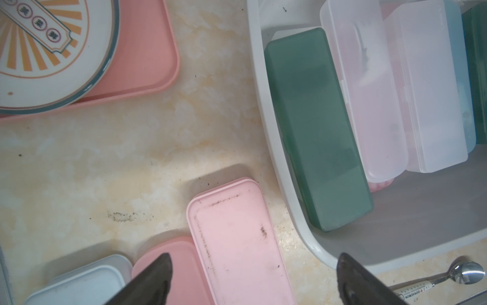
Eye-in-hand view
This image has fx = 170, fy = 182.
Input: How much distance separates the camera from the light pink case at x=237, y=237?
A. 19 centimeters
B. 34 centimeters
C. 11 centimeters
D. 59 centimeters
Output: A. 19 centimeters
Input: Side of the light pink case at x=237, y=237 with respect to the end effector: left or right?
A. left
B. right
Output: A. left
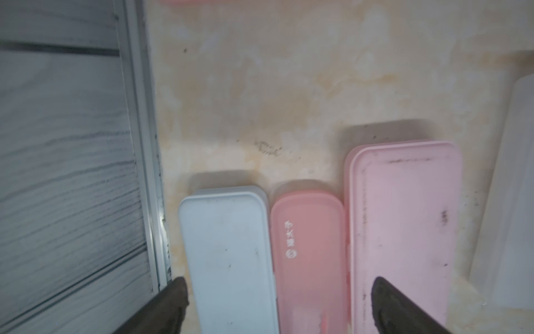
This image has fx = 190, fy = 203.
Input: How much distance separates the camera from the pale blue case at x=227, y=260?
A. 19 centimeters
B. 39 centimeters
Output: A. 19 centimeters
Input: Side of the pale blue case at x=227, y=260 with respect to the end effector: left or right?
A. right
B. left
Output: B. left
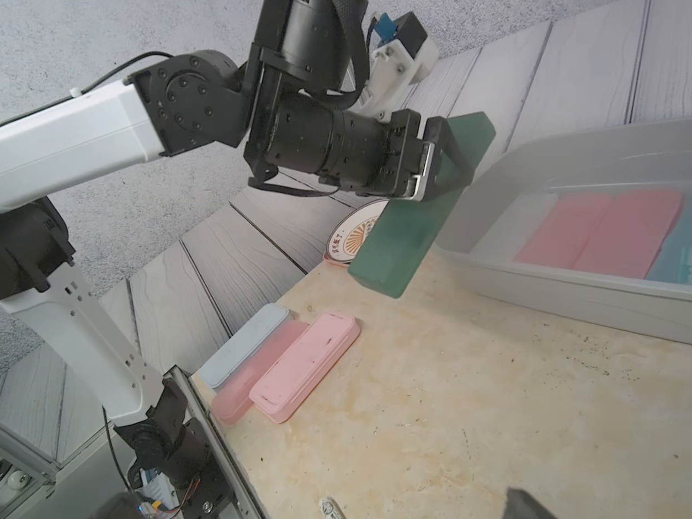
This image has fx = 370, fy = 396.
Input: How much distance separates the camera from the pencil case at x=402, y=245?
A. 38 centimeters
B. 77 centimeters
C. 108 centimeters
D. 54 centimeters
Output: A. 38 centimeters
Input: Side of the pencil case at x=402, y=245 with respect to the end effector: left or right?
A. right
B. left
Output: A. right
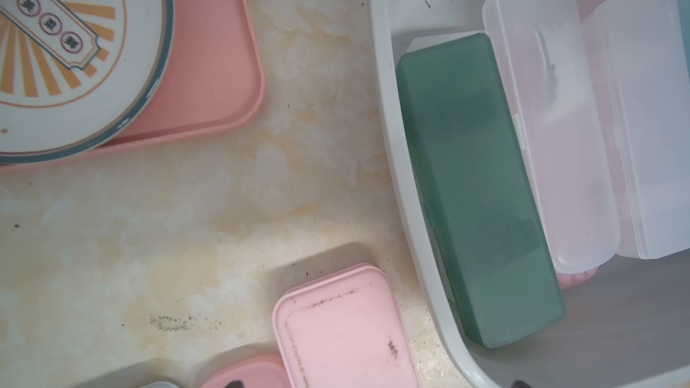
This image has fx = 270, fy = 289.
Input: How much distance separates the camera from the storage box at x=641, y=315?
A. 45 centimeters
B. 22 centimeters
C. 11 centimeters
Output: B. 22 centimeters
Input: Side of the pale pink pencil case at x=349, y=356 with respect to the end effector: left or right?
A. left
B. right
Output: A. left
